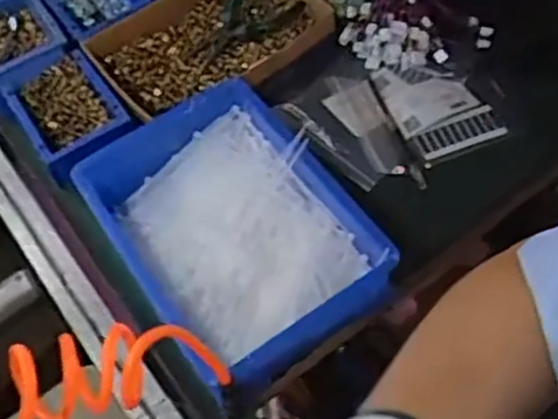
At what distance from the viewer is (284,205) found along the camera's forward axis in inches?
29.43

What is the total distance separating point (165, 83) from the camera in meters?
0.905

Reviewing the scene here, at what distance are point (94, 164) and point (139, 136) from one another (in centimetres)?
5.7

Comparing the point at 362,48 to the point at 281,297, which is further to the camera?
the point at 362,48

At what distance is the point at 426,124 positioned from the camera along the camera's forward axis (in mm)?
855

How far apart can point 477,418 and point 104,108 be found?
24.66 inches

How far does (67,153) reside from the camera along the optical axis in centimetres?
79.8

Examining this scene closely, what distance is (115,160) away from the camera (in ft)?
2.584

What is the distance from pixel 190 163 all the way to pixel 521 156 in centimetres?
37.7

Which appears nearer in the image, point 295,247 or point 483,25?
point 295,247

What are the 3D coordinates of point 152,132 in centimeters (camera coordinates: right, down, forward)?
(-13.5, -8.2, 79.9)

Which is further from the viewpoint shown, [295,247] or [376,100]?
[376,100]

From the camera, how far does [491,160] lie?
0.831m

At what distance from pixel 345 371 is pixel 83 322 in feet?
1.382

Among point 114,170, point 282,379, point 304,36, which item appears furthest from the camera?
point 304,36

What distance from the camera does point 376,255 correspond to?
27.36 inches

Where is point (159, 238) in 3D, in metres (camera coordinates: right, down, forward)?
(-0.123, 0.029, 0.770)

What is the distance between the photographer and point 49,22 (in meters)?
0.910

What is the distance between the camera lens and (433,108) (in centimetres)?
86.4

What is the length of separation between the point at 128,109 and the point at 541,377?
0.580m

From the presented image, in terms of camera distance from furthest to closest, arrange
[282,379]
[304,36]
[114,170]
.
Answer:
[304,36], [114,170], [282,379]

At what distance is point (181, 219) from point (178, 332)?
244 millimetres

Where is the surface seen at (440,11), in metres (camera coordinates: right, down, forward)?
(0.204, -0.251, 0.919)
